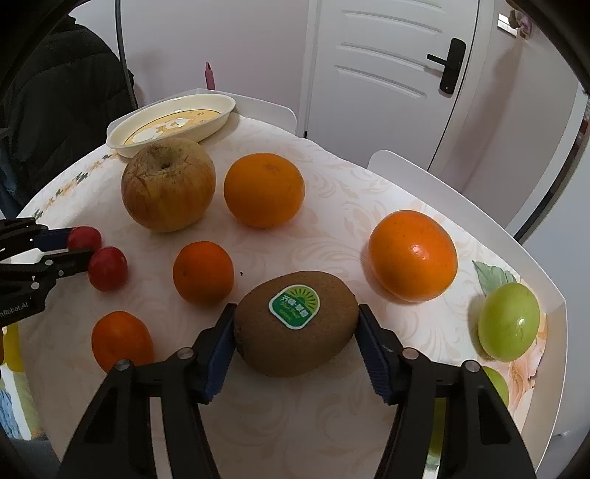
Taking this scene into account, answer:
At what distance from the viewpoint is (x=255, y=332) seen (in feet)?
0.290

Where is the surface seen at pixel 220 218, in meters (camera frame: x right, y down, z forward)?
(-0.058, -0.024, 0.166)

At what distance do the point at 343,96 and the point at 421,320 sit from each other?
1155 millimetres

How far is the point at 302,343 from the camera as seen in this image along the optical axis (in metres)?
0.086

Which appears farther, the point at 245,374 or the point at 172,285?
the point at 172,285

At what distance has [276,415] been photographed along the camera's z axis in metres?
0.090

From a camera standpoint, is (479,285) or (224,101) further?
(224,101)

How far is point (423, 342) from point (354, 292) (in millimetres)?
57

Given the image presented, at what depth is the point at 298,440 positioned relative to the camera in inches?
3.22

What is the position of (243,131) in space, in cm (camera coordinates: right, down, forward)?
(-6.9, -15.6, 26.1)

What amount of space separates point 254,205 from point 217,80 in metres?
0.902

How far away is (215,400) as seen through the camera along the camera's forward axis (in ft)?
0.299

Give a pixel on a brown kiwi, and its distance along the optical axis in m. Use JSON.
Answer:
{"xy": [295, 346], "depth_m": 0.086}

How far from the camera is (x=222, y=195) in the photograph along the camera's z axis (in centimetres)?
18.3

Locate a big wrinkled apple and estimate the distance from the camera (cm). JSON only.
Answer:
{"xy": [169, 184], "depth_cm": 11.5}

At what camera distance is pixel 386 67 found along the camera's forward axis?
686 mm

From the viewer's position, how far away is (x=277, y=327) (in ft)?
0.286

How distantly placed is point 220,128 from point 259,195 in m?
0.206

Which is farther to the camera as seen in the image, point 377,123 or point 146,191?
point 377,123
